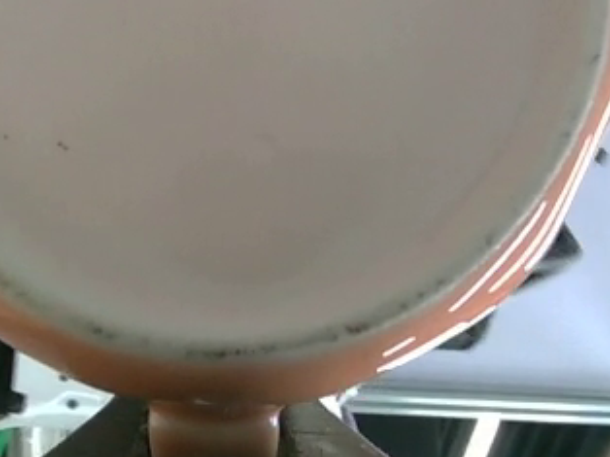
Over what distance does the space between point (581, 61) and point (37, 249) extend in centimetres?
5.3

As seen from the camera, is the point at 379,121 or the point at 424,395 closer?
the point at 379,121

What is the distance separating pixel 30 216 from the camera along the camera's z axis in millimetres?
68

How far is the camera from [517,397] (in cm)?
99.3

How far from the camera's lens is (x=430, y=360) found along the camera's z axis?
95.1 cm

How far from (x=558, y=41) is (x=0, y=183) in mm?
53

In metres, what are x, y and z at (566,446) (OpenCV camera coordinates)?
(1.199, 1.010, 3.621)

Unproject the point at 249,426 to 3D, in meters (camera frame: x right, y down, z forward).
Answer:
(-0.006, 0.021, 0.081)

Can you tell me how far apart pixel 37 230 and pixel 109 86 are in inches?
0.60

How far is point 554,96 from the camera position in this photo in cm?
7.3

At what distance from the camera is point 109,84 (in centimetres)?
7.1

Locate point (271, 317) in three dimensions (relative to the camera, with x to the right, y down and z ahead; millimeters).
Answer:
(-3, 8, 69)

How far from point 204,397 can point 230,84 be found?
30 millimetres

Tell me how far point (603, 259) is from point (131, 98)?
2.980ft

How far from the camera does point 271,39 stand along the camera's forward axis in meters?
0.072

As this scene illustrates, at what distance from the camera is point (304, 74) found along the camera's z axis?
72 mm

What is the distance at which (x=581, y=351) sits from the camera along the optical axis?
3.200ft

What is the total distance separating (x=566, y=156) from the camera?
7.2 centimetres

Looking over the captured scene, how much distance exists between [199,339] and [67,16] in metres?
0.033

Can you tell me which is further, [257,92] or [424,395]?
[424,395]
